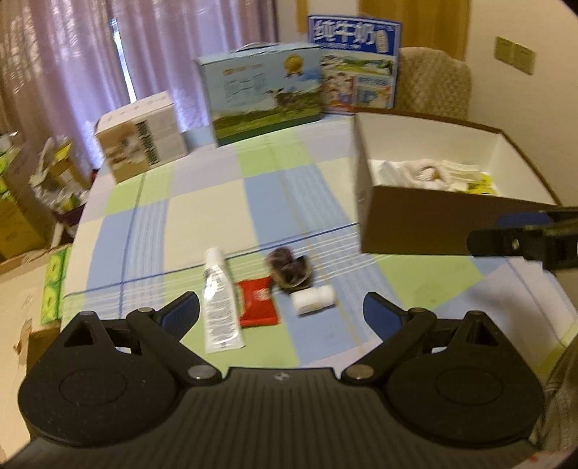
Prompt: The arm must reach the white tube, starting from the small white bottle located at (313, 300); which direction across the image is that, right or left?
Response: Left

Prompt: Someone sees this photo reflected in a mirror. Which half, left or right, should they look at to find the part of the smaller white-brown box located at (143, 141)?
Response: Right

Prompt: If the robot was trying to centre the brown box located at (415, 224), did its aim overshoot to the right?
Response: No

